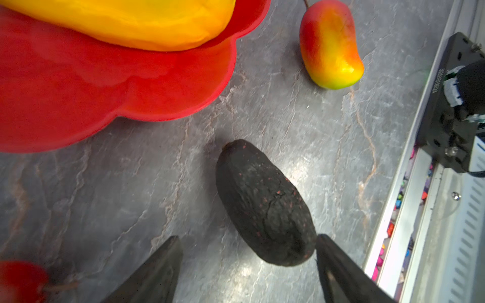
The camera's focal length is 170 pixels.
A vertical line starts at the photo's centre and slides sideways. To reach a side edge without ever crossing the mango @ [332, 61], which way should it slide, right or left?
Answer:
Left.
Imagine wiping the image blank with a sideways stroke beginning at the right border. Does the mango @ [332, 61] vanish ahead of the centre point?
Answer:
Yes.
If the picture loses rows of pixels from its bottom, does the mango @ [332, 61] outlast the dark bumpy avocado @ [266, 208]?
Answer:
Yes.
